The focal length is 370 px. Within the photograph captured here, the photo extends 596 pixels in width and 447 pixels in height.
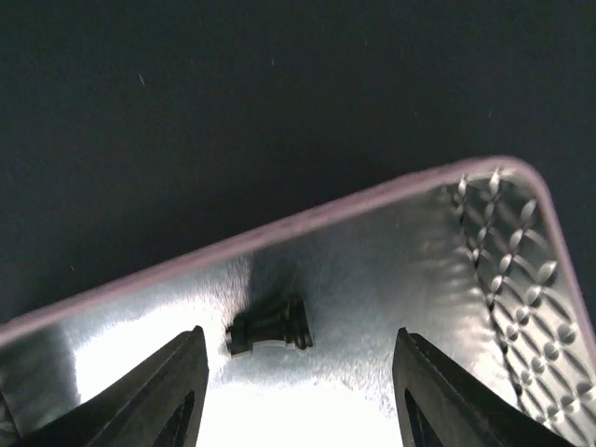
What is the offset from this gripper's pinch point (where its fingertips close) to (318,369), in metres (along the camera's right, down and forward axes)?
(0.006, 0.020, 0.039)

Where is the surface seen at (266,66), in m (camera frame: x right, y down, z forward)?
(-0.012, -0.057, 0.130)

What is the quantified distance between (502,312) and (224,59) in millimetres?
134

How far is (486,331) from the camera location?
0.139m

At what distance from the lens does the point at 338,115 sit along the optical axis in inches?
5.23

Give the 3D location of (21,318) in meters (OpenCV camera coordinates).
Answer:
(-0.093, 0.031, 0.121)

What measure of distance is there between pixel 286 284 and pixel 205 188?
0.045 m

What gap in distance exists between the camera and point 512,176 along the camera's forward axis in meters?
0.091

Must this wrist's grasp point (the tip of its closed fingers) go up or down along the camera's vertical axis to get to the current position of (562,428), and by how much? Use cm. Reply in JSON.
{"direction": "down", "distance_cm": 3.3}

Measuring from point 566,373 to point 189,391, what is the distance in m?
0.106

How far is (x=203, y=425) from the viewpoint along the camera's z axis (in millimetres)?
132

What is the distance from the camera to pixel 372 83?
13.4cm

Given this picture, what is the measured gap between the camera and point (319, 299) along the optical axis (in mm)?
134

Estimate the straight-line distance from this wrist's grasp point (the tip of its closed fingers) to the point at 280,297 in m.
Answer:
0.038

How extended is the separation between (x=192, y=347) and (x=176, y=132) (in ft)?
0.254

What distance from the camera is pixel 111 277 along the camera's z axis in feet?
0.419

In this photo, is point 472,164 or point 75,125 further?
point 75,125

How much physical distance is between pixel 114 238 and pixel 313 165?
75 millimetres

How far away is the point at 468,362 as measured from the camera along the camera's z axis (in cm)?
13.9

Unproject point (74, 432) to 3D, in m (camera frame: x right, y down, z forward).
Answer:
(-0.031, 0.029, 0.051)

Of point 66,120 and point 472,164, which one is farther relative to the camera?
point 66,120

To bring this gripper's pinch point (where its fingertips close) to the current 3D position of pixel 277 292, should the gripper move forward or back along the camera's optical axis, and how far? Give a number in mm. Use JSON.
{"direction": "forward", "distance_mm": 37}

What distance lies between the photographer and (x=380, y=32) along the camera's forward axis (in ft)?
0.438

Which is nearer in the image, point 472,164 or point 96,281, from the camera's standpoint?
point 472,164

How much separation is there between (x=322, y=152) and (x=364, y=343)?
0.237 ft
